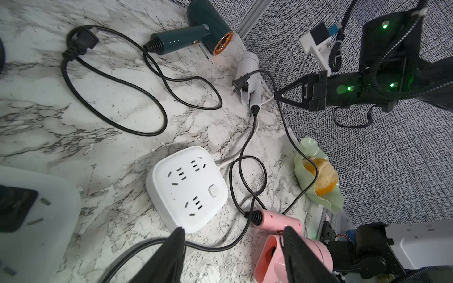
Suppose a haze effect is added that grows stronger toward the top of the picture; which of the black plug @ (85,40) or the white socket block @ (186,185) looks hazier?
The black plug
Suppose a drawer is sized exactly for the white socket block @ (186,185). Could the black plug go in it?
Yes
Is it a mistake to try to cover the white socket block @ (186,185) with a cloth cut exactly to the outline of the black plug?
Yes
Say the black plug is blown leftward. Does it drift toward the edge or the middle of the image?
The edge
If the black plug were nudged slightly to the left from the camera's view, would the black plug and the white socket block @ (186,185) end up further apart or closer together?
Further apart
